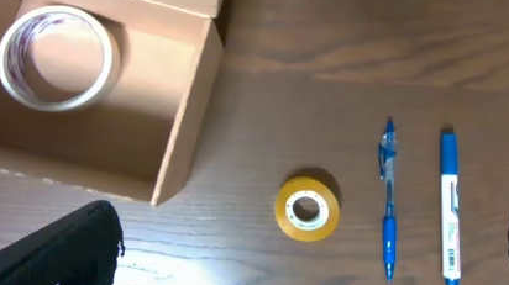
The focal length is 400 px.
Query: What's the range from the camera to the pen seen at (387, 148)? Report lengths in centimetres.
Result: The depth of the pen seen at (387, 148) is 37.9 centimetres.
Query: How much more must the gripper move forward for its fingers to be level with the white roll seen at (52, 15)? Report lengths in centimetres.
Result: Along the gripper's pointing direction, the white roll seen at (52, 15) lies ahead of the fingertips by 26.1 centimetres.
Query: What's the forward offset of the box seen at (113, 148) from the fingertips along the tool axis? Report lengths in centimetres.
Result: The forward distance from the fingertips along the gripper's axis to the box seen at (113, 148) is 22.3 centimetres.
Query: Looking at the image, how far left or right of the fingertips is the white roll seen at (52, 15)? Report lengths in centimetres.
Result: The side-to-side move that centers the gripper on the white roll seen at (52, 15) is 22.4 centimetres left.
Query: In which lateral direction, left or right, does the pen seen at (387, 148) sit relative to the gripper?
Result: From the hand's current position, the pen seen at (387, 148) is to the right.
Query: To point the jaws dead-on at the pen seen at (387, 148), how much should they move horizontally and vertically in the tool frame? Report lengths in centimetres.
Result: The alignment correction needed for the pen seen at (387, 148) in the tool frame is 7.0 centimetres right and 14.1 centimetres down.
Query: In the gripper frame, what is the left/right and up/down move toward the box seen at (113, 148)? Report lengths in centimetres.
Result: To line the gripper up with the box seen at (113, 148) in its own frame, it should move 17.6 centimetres left and 12.5 centimetres down.
